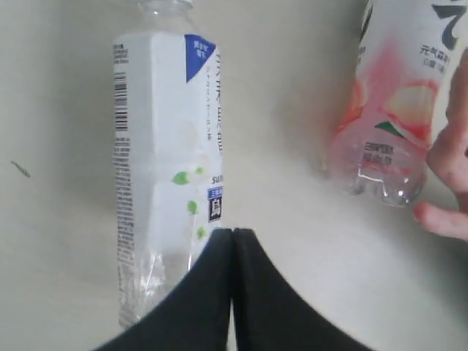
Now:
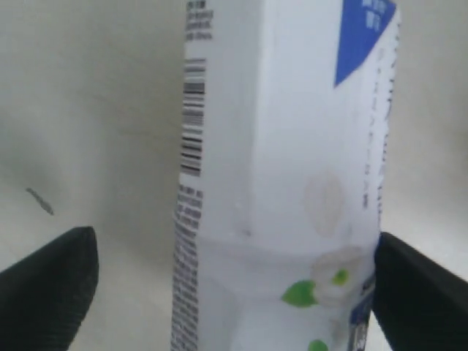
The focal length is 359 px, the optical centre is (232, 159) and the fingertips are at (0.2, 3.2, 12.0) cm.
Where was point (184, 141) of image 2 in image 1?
[117, 114]
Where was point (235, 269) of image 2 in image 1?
[148, 169]
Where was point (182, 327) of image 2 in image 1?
[123, 213]
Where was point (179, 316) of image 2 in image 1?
[121, 208]
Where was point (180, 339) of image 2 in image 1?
[123, 221]
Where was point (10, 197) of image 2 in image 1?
[0, 168]
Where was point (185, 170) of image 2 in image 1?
[118, 129]
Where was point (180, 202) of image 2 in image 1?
[117, 146]
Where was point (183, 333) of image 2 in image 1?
[124, 216]
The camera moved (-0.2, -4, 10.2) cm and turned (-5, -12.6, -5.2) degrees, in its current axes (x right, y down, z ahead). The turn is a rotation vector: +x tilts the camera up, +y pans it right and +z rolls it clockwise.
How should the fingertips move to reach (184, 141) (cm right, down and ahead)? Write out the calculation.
Match in image 1: (117, 114)
Lens distortion: small
Without the rotation = (117, 114) rotated by (5, 12.6, 5.2) degrees = (204, 78)
Parallax in y = 78 - 141 = -63 px
Pixels from centre = 78 - 159 = -81 px
Depth = (focal length * move down - pixels from centre * move ahead) / parallax = (359 * (-4) - (-81) * 10.2) / (-63) = (-1436 - (-826.2)) / (-63) = -609.8 / (-63) = 9.7 cm
Right of the camera = (x - centre x) * depth / focal length = (184 - 232) * 9.7 / 359 = -1.3 cm
Down from the camera = (y - centre y) * depth / focal length = (141 - 159) * 9.7 / 359 = -0.5 cm
Offset = (right, down, depth) - fingertips = (-1.3, -0.5, 9.7) - (0.2, 3.2, 12.0) = (-1.5, -3.7, -2.3) cm
Is that point where the fingertips would close? no
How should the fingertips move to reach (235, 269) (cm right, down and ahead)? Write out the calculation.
Match in image 1: (148, 169)
Lens distortion: small
Without the rotation = (148, 169) rotated by (5, 12.6, 5.2) degrees = (229, 134)
Parallax in y = 134 - 269 = -135 px
Pixels from centre = 134 - 159 = -25 px
Depth = (focal length * move down - pixels from centre * move ahead) / parallax = (359 * (-4) - (-25) * 10.2) / (-135) = (-1436 - (-255)) / (-135) = -1181 / (-135) = 8.7 cm
Right of the camera = (x - centre x) * depth / focal length = (235 - 232) * 8.7 / 359 = 0.1 cm
Down from the camera = (y - centre y) * depth / focal length = (269 - 159) * 8.7 / 359 = 2.7 cm
Offset = (right, down, depth) - fingertips = (0.1, 2.7, 8.7) - (0.2, 3.2, 12.0) = (-0.1, -0.5, -3.3) cm
Is that point where the fingertips would close? maybe
